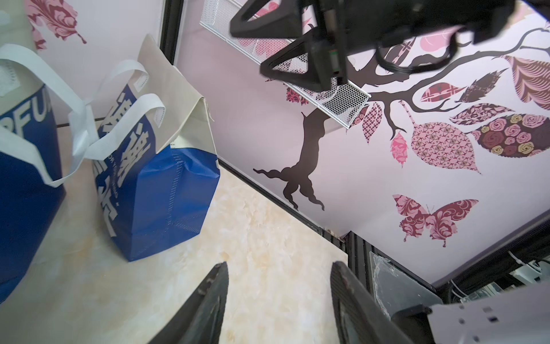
I'm trying to figure out if point [373, 42] or point [411, 163] is closer to the camera. Which? It looks like point [373, 42] is nearer.
distance from point [90, 254] to point [244, 280] (millimeters)? Roughly 230 mm in a straight line.
which is nearer, point [155, 238] or point [413, 116] That's point [155, 238].
Not the pixel distance, the real one: how far is point [411, 163] from point [413, 116] (millimeters)? Estimated: 109 mm.
